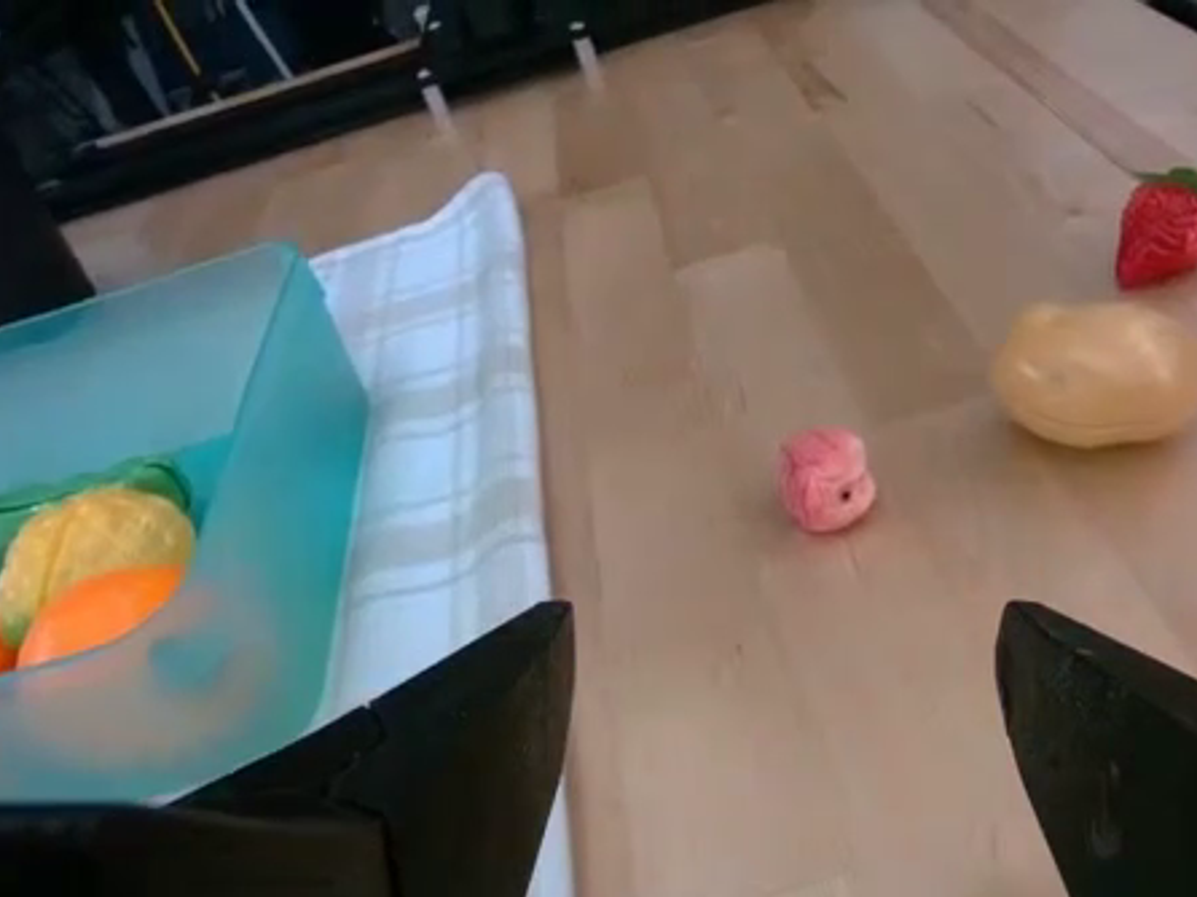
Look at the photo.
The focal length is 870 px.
- If the small pink toy fruit at [827, 492] were packed so it is in the same image column as the tan plastic potato at [1096, 363], would that mean pushing it right?
- Yes
- Turn the image upside down: which of the red strawberry at [1179, 205] or the small pink toy fruit at [827, 492] would now appear lower?
- The red strawberry
- Would cropping away the right half of this picture keep the small pink toy fruit at [827, 492] in view?
- No
- To slide the tan plastic potato at [1096, 363] to the nearest side edge of the photo, which way should it move, right or left?
- Right
